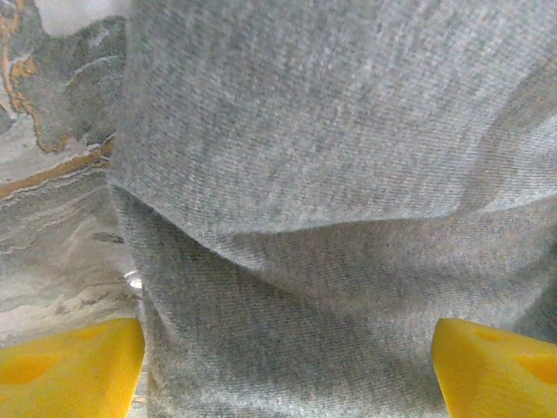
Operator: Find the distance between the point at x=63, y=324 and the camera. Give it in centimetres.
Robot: Roughly 8.8 centimetres from the viewpoint.
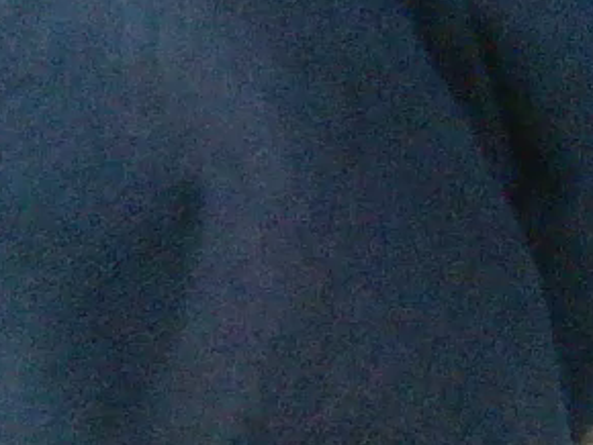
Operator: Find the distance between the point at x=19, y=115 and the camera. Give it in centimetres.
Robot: Roughly 12.3 centimetres from the viewpoint.
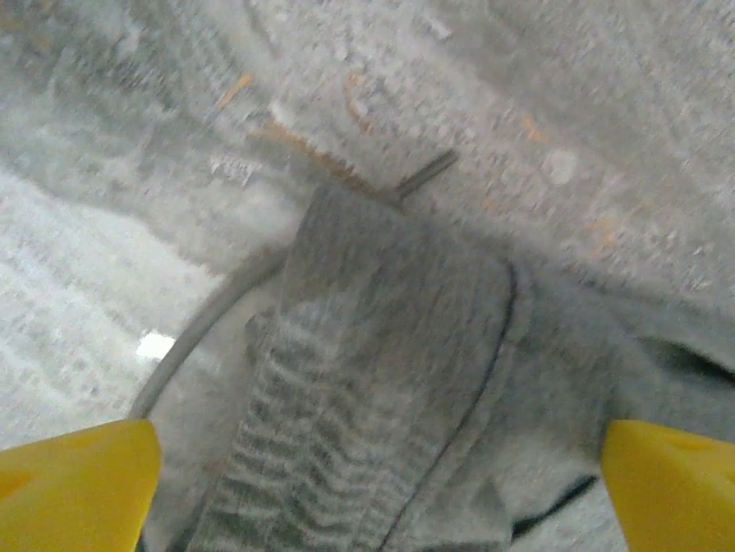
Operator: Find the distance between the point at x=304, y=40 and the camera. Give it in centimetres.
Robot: Roughly 11.9 centimetres from the viewpoint.
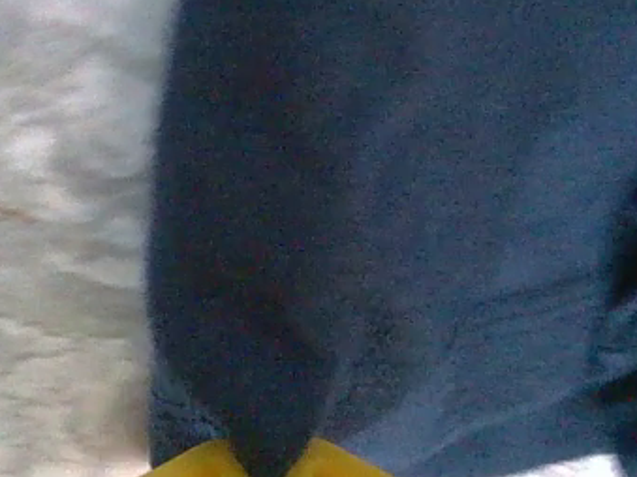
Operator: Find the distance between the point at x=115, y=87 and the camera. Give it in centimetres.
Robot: Roughly 6.9 centimetres from the viewpoint.
